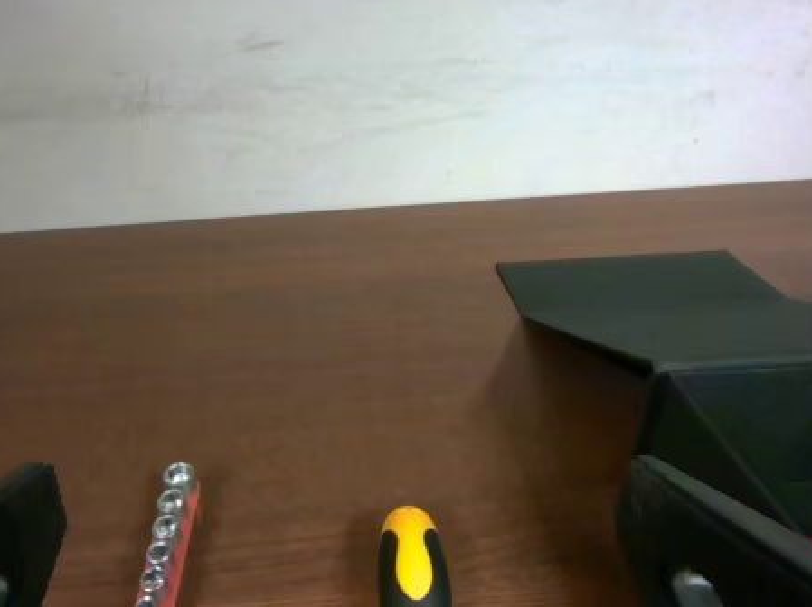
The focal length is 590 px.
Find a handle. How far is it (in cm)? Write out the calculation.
Position in the image: (411, 562)
Opposite edges: (378, 556), (443, 556)
Apparent span = 443 − 378 = 65 px
Actual span ≈ 2.6 cm
Depth = focal length × actual span / apparent span = 590 × 2.6 / 65 = 23.6 cm
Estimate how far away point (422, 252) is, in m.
0.53
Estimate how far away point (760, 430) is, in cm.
27.1
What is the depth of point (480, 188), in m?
0.61
